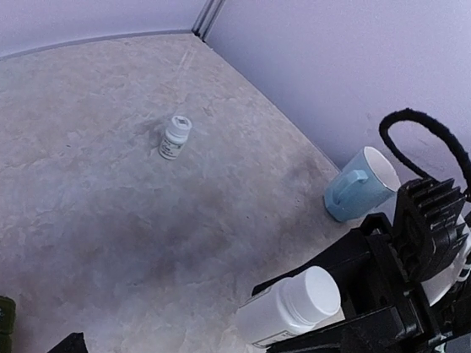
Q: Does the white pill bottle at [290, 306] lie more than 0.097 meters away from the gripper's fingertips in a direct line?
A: Nope.
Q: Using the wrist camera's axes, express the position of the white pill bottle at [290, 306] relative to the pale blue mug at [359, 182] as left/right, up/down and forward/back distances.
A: 0.166 meters left; 0.080 meters down; 0.241 meters back.
